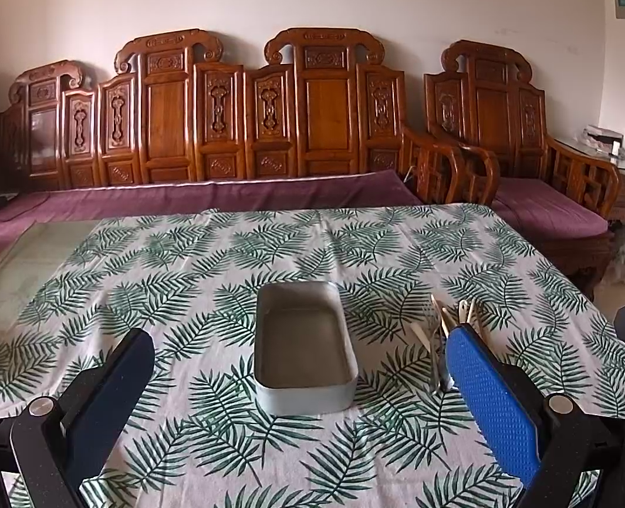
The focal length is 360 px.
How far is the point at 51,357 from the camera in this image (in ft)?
1.44

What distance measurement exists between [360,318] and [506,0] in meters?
1.76

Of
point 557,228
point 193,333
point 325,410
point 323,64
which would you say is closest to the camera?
point 325,410

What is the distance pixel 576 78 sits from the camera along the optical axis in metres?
1.45

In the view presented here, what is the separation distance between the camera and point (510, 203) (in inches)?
46.72

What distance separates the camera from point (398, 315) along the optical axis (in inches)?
22.33

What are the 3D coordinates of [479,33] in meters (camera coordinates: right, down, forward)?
(0.815, -1.035, 1.363)

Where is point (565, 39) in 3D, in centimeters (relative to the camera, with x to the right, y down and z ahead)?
(141.0, -113.5, 135.1)

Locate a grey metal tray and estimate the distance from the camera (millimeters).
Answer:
(306,400), 388 millimeters

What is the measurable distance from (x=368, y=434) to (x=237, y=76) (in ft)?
4.70

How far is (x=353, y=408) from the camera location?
414 millimetres

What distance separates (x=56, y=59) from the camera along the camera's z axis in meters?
1.25

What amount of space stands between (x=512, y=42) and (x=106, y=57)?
1986 mm

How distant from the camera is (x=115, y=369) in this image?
3.52 inches

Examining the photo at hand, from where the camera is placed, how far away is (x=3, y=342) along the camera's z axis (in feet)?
1.46

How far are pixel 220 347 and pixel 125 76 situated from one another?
56.02 inches

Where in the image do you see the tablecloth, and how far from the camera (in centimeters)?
(300, 485), 32.2 centimeters

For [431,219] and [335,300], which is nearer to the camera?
[335,300]

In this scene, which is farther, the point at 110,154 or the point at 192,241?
the point at 110,154

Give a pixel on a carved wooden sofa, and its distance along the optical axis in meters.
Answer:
(206,157), 1.460 meters
